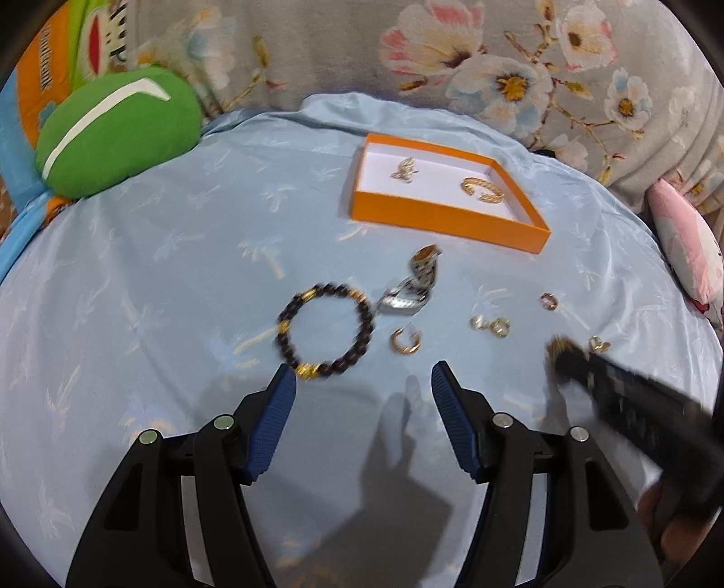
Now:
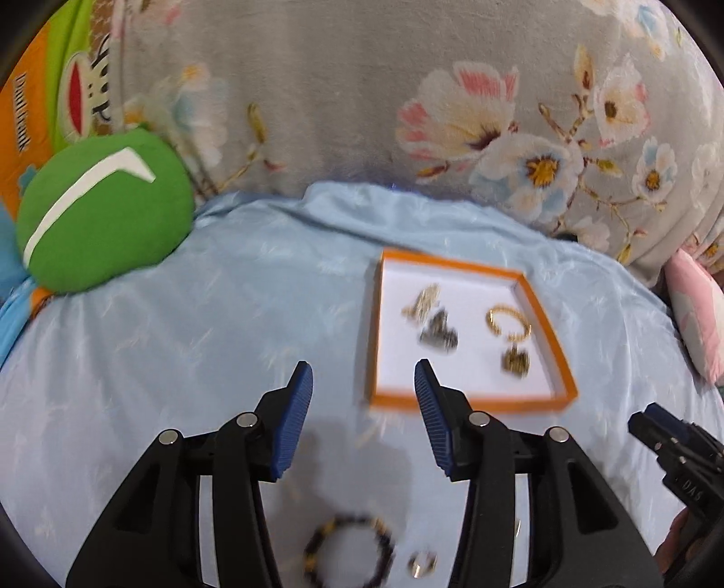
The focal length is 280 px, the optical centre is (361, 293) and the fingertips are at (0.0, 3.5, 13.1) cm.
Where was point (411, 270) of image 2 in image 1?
[392, 150]
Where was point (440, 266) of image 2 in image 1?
[419, 149]
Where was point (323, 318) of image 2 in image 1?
[316, 173]
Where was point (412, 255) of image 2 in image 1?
[393, 139]
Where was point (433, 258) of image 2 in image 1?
[411, 142]
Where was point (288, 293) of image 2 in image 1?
[285, 161]
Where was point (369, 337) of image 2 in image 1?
[354, 184]
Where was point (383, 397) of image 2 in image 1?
[363, 200]
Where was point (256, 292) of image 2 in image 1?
[259, 160]
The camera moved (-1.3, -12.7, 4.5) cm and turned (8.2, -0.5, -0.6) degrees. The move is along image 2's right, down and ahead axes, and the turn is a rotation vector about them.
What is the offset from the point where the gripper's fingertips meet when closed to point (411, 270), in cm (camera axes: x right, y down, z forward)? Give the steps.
In image 1: (392, 150)
Lens distortion: too large to triangulate
Depth by eye ~ 36.6 cm
Right of the camera = (x - centre x) * depth / focal length = (411 - 361) * 36.6 / 280 = 6.5 cm
Down from the camera = (y - centre y) * depth / focal length = (270 - 293) * 36.6 / 280 = -3.0 cm
From the fingertips = (right, down, depth) - fingertips = (6.5, -3.0, 36.6) - (0.0, 3.5, 13.1) = (6.5, -6.5, 23.5) cm
Between the fingers? no
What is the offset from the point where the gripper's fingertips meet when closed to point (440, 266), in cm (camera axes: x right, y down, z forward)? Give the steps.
In image 1: (419, 149)
Lens distortion: too large to triangulate
Depth by eye ~ 36.0 cm
Right of the camera ~ 10.4 cm
Down from the camera ~ -3.6 cm
From the fingertips = (right, down, depth) - fingertips = (10.4, -3.6, 36.0) - (0.0, 3.5, 13.1) = (10.4, -7.1, 22.9) cm
Between the fingers? no
